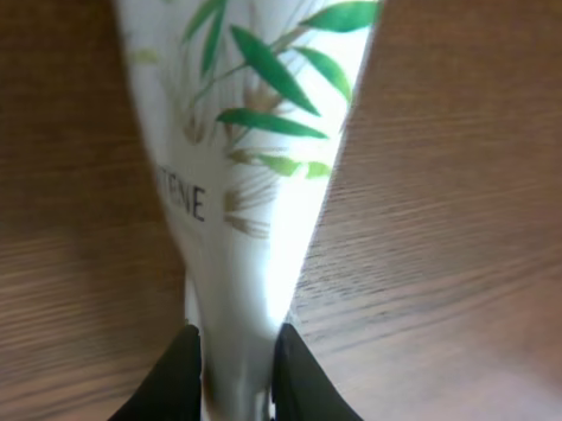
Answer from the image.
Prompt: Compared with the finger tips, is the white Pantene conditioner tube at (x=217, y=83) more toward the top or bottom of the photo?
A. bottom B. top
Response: B.

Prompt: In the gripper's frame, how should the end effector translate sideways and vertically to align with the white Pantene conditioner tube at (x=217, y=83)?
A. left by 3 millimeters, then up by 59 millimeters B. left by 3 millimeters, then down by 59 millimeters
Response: A.

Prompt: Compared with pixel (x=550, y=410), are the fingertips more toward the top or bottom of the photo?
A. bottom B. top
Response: B.

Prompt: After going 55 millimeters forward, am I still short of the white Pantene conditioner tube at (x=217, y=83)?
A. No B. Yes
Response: A.

